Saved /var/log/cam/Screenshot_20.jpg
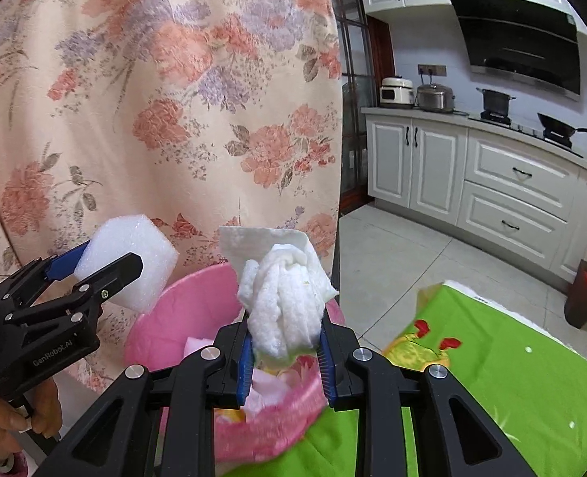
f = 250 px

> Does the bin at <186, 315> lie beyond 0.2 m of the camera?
Yes
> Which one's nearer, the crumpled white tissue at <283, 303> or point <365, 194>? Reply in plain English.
It looks like the crumpled white tissue at <283, 303> is nearer.
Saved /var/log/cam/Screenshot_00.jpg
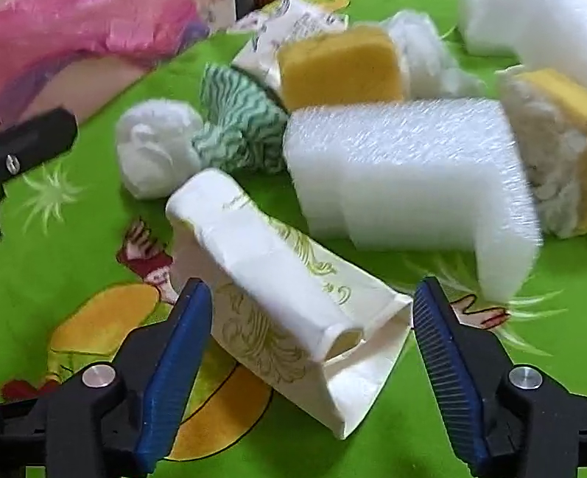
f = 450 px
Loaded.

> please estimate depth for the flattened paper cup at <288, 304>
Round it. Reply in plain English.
It's 0.1 m away.
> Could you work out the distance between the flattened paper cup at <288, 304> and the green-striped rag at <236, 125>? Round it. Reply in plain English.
Roughly 0.1 m.
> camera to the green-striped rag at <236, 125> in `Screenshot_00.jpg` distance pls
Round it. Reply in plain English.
The camera is 0.2 m from the green-striped rag at <236, 125> in `Screenshot_00.jpg`.
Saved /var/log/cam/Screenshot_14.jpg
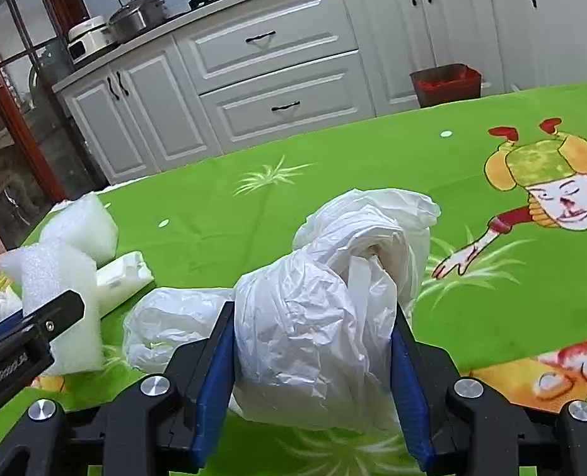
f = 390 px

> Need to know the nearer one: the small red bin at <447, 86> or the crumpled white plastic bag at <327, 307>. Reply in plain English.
That would be the crumpled white plastic bag.
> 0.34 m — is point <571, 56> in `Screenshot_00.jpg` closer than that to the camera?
Yes
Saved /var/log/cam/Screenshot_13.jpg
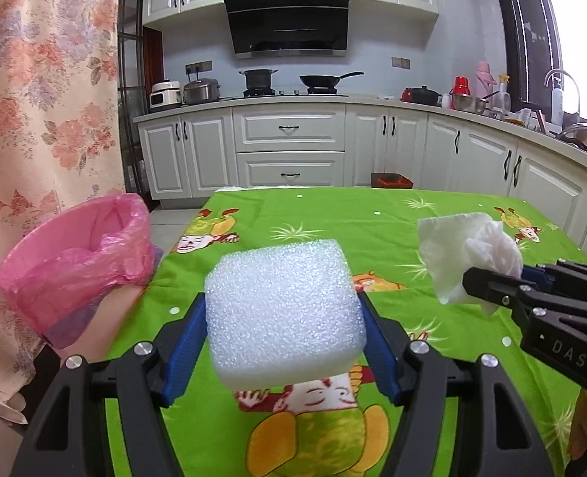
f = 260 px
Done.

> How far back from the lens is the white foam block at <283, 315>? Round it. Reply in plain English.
Somewhere near 0.1 m.
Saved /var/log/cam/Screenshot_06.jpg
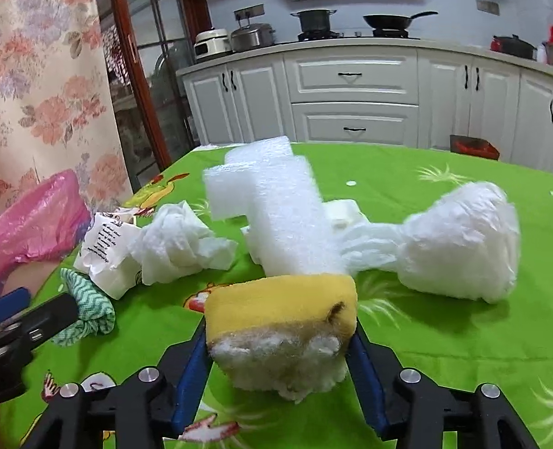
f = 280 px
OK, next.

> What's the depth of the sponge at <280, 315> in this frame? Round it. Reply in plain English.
It's about 0.1 m away.
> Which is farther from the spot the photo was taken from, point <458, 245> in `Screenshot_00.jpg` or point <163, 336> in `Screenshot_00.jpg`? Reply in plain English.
I'd go with point <458, 245> in `Screenshot_00.jpg`.
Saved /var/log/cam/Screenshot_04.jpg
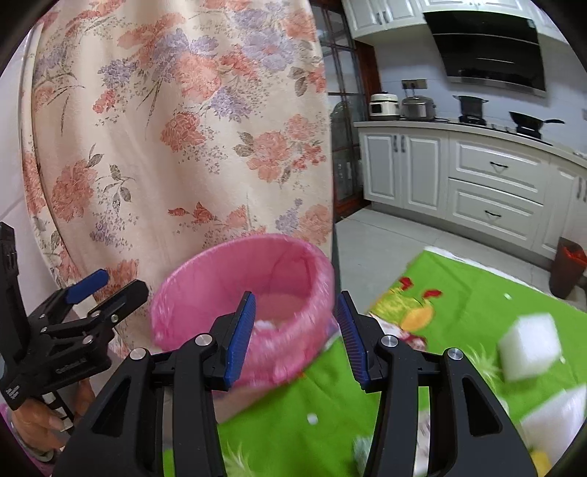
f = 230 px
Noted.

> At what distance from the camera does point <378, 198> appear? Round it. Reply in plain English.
Around 1.8 m.
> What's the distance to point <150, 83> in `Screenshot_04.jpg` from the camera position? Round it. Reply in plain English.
Roughly 0.3 m.
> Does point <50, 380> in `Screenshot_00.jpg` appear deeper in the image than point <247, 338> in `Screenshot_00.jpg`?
Yes
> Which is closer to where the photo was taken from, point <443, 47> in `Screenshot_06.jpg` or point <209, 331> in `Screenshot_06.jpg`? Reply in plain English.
point <209, 331> in `Screenshot_06.jpg`
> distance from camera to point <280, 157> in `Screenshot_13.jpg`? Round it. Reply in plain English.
Point <280, 157> in `Screenshot_13.jpg` sits about 1.7 m away.
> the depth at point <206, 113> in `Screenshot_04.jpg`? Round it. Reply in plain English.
0.3 m or so.
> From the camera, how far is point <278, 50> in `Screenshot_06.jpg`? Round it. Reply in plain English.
It's 1.4 m away.
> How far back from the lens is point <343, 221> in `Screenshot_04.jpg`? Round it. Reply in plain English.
It's roughly 1.9 m from the lens.
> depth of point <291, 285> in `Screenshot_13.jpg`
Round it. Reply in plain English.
About 0.1 m from the camera.
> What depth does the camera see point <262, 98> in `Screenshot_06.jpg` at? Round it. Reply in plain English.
Depth: 1.6 m.
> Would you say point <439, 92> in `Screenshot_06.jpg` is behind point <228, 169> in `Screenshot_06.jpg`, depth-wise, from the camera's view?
Yes
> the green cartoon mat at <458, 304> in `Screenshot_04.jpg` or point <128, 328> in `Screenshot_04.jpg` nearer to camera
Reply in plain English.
The green cartoon mat at <458, 304> in `Screenshot_04.jpg` sits closer.
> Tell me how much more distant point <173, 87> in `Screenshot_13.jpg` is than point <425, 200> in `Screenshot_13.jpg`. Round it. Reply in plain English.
It's 1.1 m deeper.
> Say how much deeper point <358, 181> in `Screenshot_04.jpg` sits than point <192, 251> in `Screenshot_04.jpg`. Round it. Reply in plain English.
Point <358, 181> in `Screenshot_04.jpg` is 1.7 m farther back.
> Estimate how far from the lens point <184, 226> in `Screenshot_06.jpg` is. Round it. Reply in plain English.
Around 0.2 m.
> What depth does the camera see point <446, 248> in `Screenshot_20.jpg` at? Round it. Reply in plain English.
Its depth is about 1.4 m.
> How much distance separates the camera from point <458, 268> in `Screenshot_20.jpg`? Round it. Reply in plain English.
I'd estimate 1.2 m.
